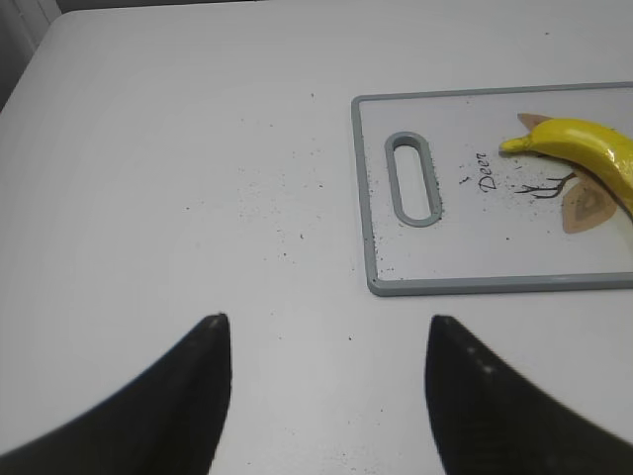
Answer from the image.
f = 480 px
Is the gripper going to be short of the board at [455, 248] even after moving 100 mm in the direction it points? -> Yes
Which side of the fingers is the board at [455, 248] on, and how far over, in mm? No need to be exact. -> It's 104 mm right.
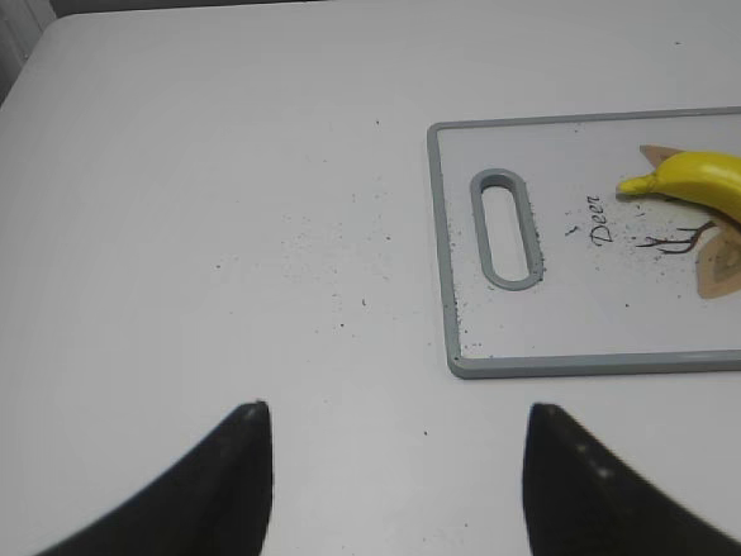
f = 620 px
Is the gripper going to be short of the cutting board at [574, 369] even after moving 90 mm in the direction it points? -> Yes
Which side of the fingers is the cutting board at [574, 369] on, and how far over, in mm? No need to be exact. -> It's 107 mm right.
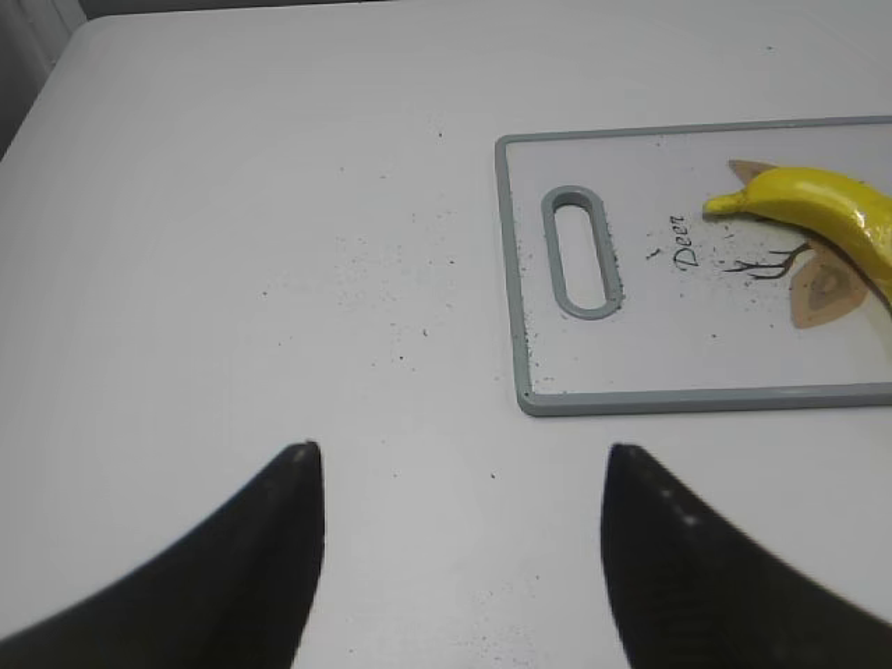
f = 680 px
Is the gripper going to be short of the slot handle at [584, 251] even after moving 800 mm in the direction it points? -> No
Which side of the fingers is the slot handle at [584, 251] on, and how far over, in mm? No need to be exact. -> It's 82 mm right.
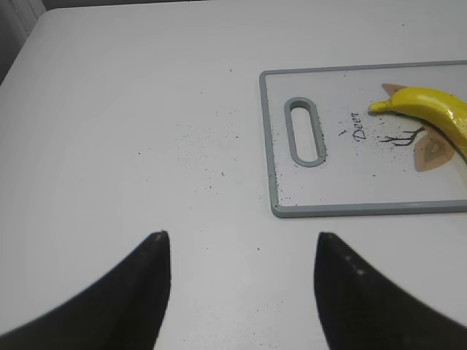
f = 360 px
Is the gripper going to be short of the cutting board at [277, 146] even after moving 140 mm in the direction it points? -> Yes
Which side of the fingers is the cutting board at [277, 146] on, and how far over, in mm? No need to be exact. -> It's 45 mm right.
